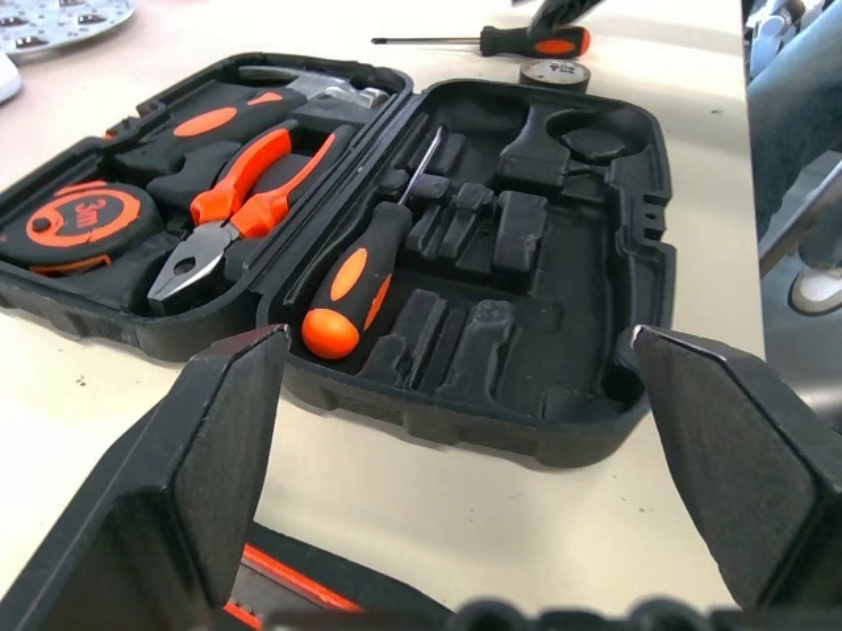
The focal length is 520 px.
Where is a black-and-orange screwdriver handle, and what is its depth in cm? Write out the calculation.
Pixel: (566, 42)
Edges: (480, 42), (590, 42)
Size in the image = 590 - 480 = 110 px
Actual size: about 8.2 cm
Depth = focal length * actual size / size in the image = 520 * 8.2 / 110 = 38.8 cm
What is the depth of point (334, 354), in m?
0.190
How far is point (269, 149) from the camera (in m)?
0.276
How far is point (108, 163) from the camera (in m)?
0.275
